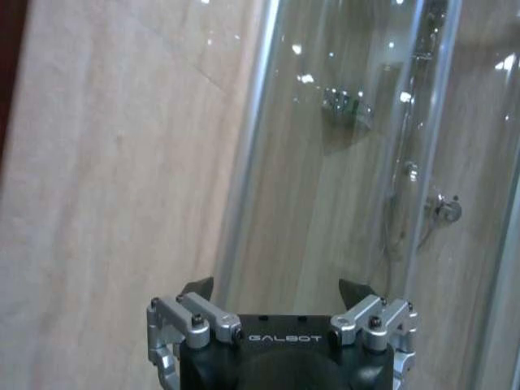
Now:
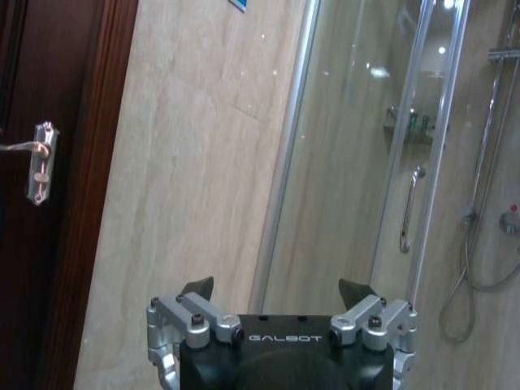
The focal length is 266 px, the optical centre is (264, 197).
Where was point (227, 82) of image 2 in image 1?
[192, 33]
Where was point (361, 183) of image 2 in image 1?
[348, 177]
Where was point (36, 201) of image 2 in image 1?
out of view
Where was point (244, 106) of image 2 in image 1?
[209, 69]
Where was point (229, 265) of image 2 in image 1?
[186, 274]
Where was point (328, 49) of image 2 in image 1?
[302, 16]
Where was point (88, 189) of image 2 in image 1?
out of view
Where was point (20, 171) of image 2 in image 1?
out of view
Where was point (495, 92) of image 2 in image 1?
[411, 89]
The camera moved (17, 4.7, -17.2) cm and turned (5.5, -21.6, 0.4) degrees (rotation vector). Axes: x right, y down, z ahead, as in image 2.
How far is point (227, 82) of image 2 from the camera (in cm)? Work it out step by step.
Same point in image 1: (192, 33)
Lens distortion: small, but non-square pixels can throw off triangulation
Depth by eye ≈ 75.7 cm
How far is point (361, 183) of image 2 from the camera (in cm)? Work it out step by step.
Same point in image 1: (348, 177)
Lens distortion: small
With the camera's turn undone = (348, 177) rotated by (-5.5, 21.6, -0.4) degrees = (480, 200)
Shift in x = 480 - 361 = 119 px
Pixels from centre = 480 - 264 = 216 px
Depth = (focal length × move right - pixels from centre × move ahead) / shift = (266 × 17 - 216 × (-17.2)) / 119 = (4522 - (-3715.2)) / 119 = 8237.2 / 119 = 69.2 cm
